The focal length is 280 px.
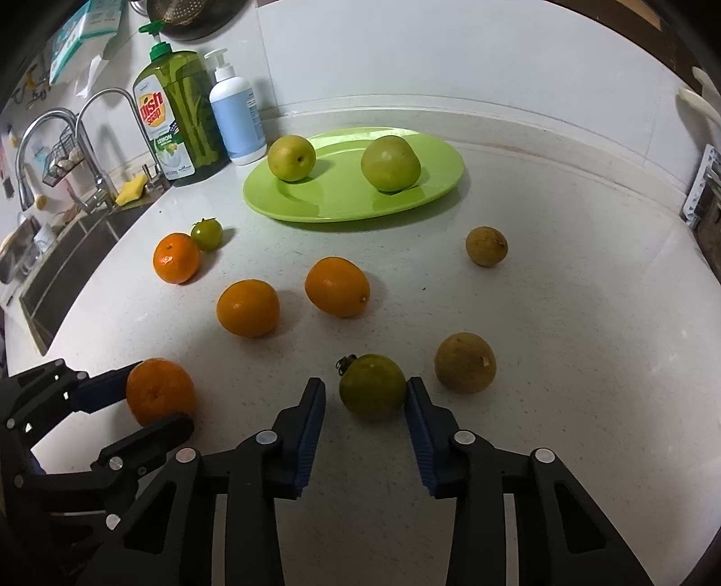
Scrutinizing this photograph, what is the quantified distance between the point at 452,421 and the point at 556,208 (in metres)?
0.244

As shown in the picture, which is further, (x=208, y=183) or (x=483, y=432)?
(x=208, y=183)

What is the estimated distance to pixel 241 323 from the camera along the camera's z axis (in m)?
0.139

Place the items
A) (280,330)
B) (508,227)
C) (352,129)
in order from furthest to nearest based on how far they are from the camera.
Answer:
(352,129), (508,227), (280,330)

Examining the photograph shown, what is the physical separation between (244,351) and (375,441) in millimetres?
90

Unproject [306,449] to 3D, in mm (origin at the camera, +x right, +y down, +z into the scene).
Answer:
(-18, 44, 79)

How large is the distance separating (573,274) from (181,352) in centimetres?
28.3

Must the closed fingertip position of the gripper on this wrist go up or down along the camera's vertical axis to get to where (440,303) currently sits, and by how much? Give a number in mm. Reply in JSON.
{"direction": "up", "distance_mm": 40}

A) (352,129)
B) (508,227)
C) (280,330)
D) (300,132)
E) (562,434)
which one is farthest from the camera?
(300,132)

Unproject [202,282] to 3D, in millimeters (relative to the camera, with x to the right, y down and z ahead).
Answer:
(-128, -22, 193)

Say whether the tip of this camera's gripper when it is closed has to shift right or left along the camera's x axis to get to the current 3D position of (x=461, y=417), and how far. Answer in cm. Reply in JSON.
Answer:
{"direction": "right", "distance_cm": 4.5}

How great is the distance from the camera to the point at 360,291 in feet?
0.470

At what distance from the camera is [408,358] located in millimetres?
141

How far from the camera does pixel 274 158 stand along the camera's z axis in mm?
232

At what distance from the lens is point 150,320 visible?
6.94 inches

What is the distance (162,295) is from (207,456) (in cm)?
18.4

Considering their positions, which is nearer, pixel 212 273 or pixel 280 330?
pixel 280 330

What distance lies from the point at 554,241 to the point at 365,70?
1.045ft

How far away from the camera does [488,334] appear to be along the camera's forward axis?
14.4cm

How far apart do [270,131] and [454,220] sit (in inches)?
13.56

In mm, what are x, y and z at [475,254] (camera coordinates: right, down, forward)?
(71, -35, 165)

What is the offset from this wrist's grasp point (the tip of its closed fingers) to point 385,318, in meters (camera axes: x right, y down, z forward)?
(0.011, -0.031, 0.028)

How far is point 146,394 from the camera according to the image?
10.1 centimetres

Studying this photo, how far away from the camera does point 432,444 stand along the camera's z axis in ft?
0.248

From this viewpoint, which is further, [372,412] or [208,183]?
[208,183]

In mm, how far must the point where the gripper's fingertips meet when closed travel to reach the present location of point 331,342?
34

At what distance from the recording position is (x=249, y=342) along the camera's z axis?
156 mm
